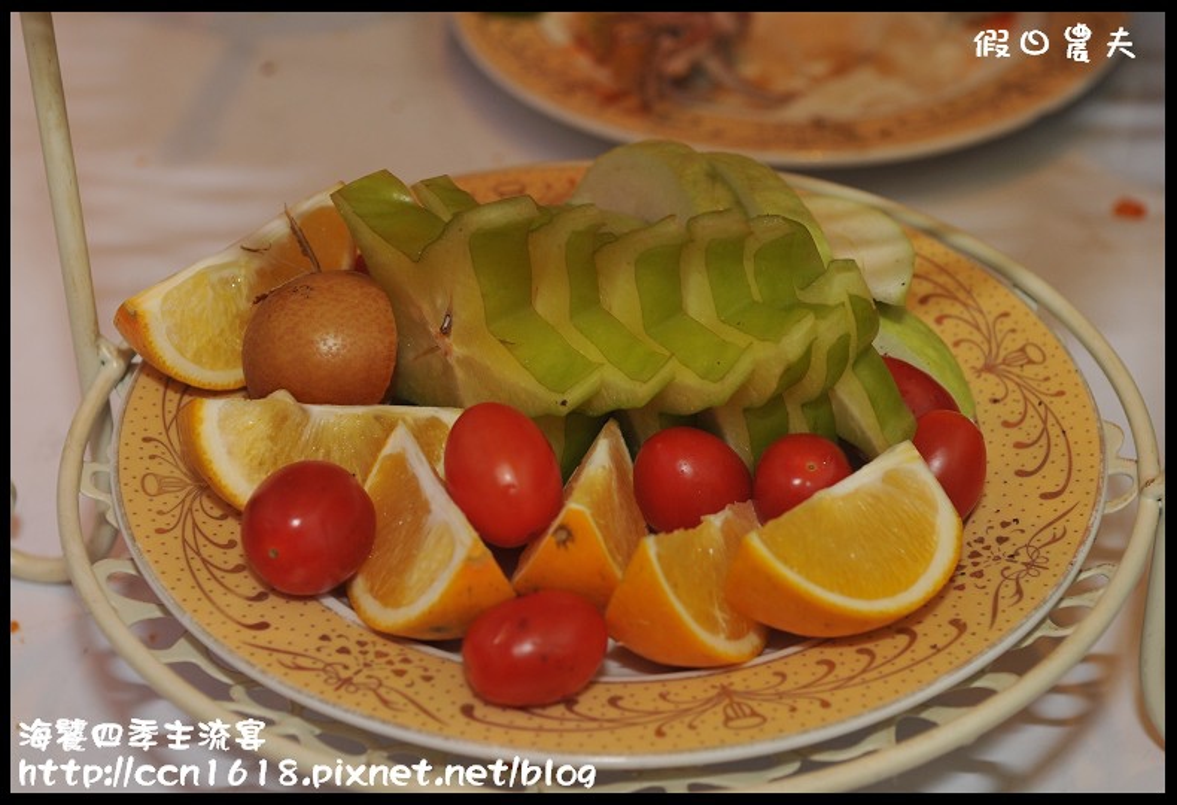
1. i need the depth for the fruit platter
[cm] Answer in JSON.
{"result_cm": 48.5}
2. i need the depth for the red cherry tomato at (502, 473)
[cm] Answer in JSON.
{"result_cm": 49.3}
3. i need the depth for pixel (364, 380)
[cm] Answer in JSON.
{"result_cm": 53.6}
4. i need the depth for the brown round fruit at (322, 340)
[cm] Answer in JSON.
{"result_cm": 53.2}
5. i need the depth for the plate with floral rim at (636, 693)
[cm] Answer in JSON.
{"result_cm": 47.9}
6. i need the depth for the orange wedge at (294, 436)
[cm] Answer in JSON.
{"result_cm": 52.6}
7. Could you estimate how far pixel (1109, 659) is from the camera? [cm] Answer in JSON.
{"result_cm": 55.9}
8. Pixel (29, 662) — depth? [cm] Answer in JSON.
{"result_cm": 56.0}
